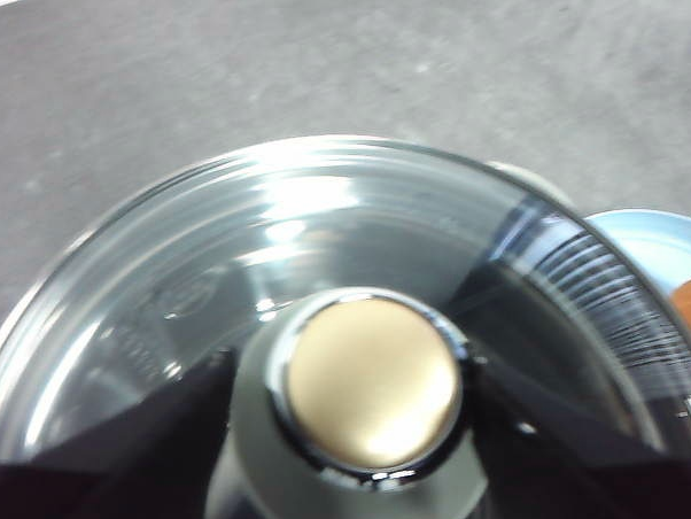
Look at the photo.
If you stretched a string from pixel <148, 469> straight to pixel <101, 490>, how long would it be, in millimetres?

13 millimetres

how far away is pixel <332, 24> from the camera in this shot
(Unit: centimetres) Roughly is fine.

50 centimetres

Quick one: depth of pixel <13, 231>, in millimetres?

364 millimetres

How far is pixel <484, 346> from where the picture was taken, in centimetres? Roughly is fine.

21 centimetres

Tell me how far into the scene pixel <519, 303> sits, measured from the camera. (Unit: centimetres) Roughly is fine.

21 centimetres

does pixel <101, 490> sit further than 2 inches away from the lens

Yes

